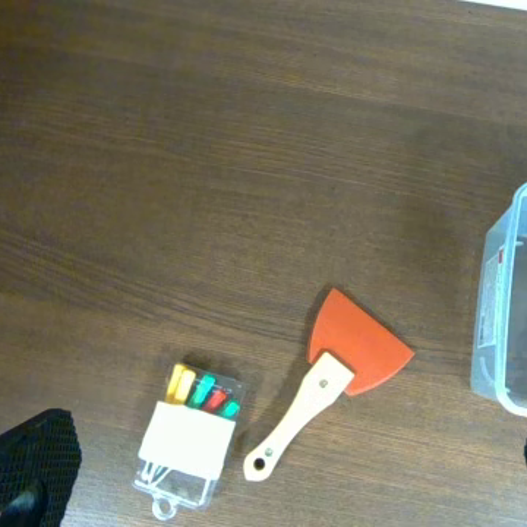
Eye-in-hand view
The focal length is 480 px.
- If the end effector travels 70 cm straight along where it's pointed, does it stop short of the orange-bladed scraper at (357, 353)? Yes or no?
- no
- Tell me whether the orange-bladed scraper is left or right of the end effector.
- right
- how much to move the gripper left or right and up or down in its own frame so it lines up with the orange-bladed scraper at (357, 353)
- right 4.8 cm, down 19.5 cm
